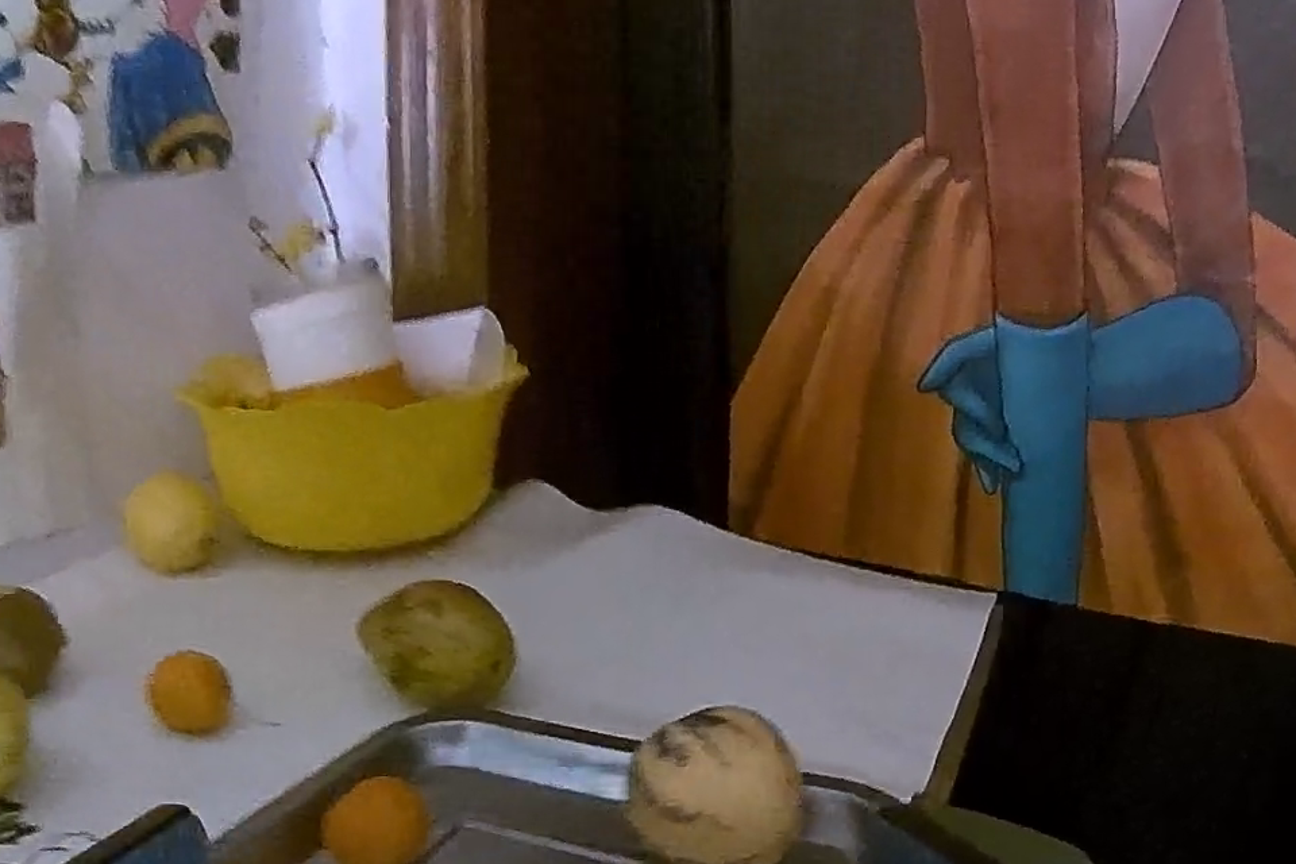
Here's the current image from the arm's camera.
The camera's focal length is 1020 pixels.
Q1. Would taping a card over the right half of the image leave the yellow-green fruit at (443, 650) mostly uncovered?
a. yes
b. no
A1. a. yes

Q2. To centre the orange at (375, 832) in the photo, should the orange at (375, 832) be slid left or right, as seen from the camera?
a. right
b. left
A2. a. right

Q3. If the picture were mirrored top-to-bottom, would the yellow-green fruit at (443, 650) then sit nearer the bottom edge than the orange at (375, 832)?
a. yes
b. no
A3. a. yes

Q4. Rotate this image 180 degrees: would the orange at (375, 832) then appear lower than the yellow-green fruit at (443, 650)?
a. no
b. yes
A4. a. no

